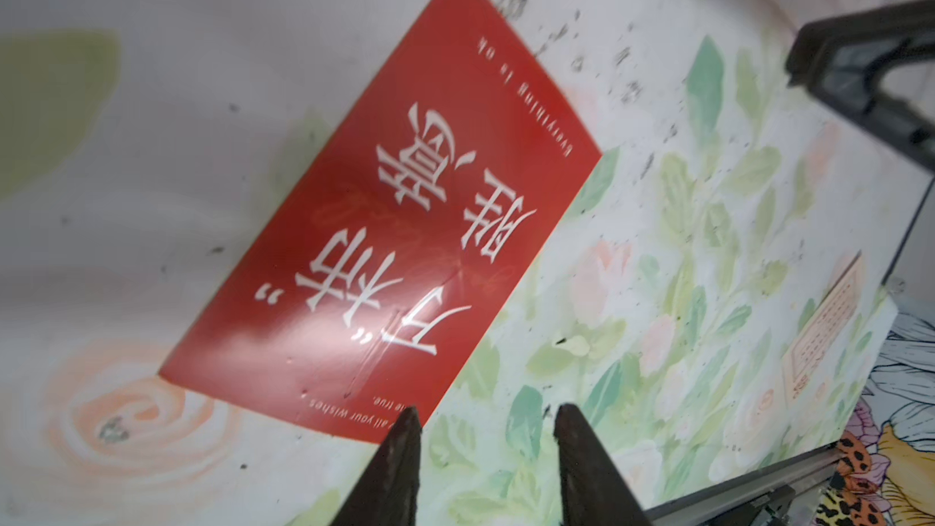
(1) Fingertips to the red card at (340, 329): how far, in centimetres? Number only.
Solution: 6.4
